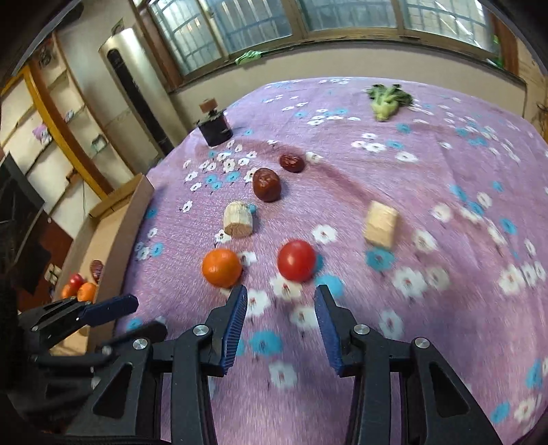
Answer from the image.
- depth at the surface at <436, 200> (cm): 15.8
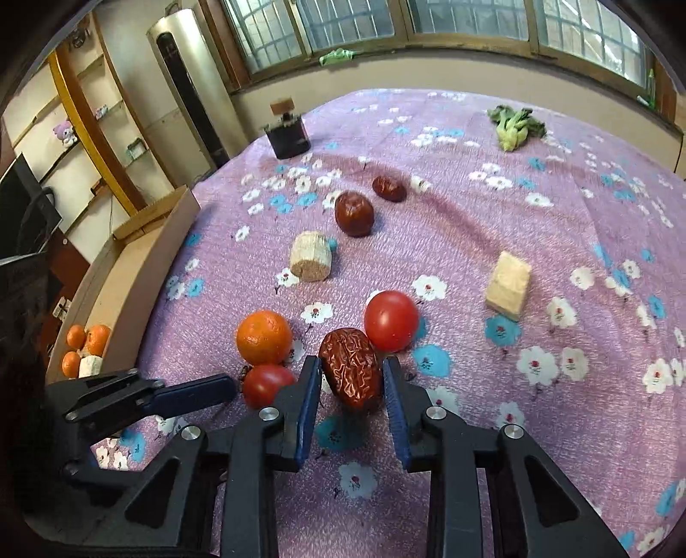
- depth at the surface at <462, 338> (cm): 13.7
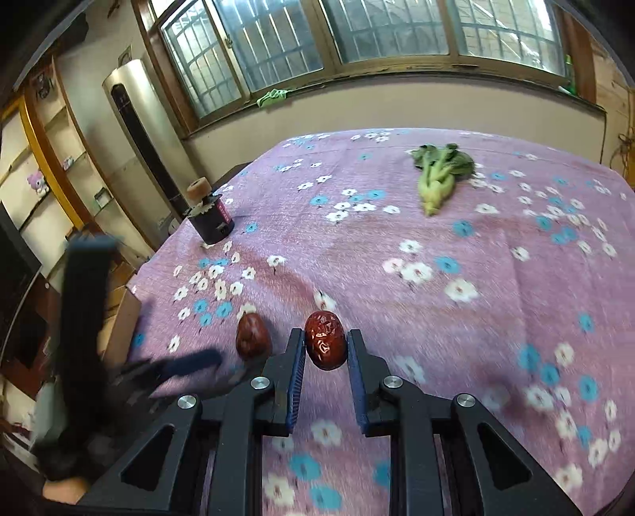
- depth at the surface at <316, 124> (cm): 115.0
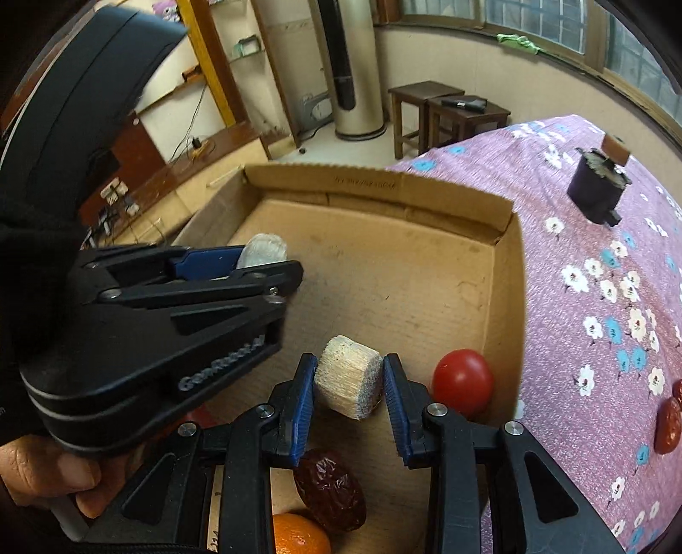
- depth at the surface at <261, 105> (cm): 141.8
